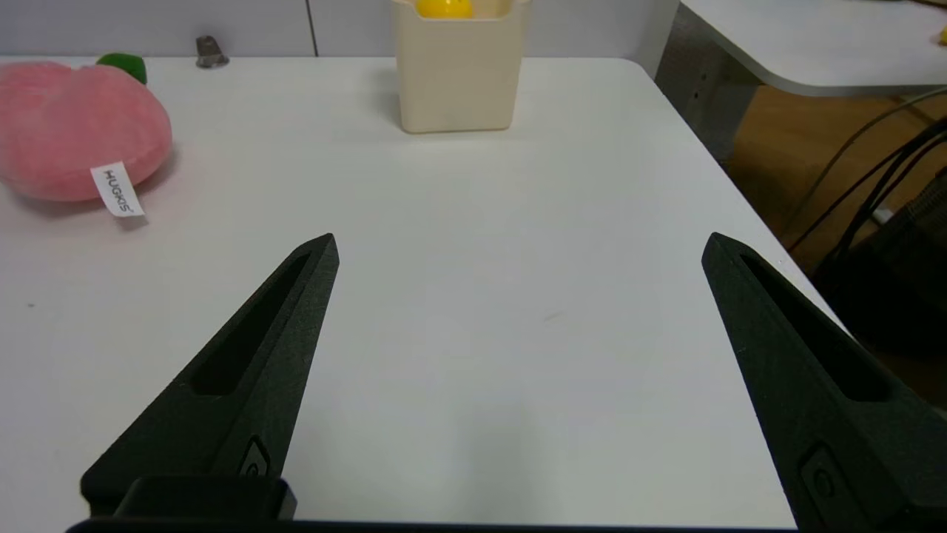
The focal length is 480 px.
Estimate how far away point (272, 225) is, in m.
0.370
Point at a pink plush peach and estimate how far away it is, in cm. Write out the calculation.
Pixel: (83, 119)
Edges: (85, 66), (85, 199)
Size in pixels = 199 - 66 = 133 px
True size: about 9.8 cm
Depth = focal length * true size / size in pixels = 480 * 9.8 / 133 = 35.4 cm
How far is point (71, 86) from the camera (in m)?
0.342
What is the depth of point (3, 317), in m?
0.301
